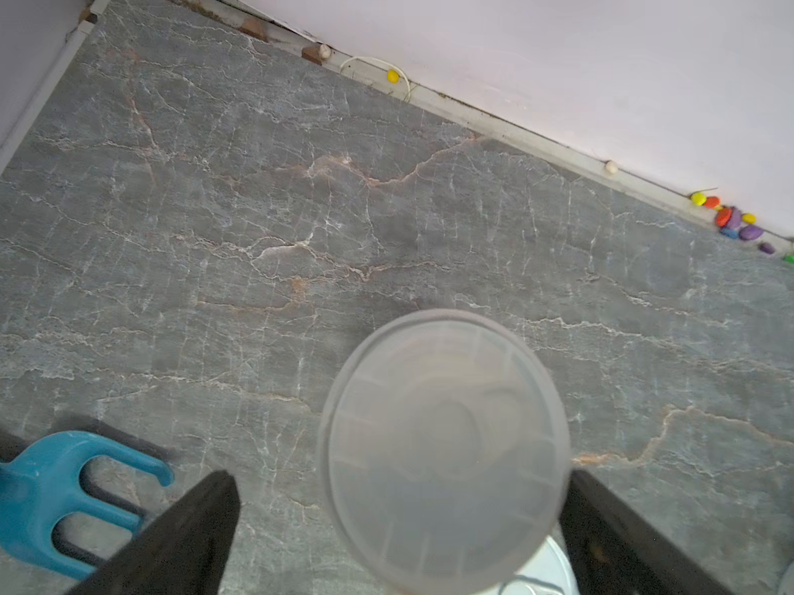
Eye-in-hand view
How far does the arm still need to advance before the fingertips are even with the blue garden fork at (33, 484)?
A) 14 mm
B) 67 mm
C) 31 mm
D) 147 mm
B
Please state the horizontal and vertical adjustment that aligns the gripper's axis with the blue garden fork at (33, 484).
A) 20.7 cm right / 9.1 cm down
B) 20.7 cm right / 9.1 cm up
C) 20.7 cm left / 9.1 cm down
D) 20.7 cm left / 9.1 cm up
C
